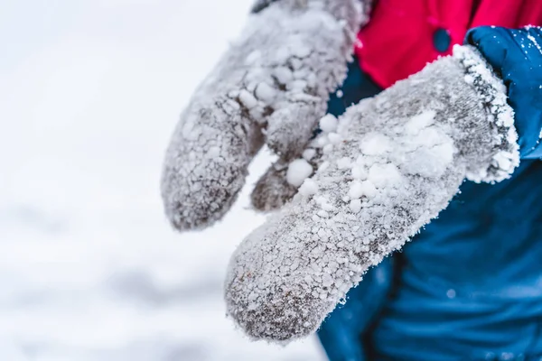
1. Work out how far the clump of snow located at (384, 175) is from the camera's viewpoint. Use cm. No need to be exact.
49
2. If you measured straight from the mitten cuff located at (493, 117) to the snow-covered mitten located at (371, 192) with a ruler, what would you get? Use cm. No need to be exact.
9
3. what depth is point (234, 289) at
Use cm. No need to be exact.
51
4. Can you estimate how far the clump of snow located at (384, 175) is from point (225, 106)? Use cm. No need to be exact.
15
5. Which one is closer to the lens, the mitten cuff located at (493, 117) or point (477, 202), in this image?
mitten cuff located at (493, 117)
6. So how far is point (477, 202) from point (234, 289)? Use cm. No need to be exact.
23
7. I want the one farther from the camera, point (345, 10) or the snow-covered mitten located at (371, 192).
point (345, 10)
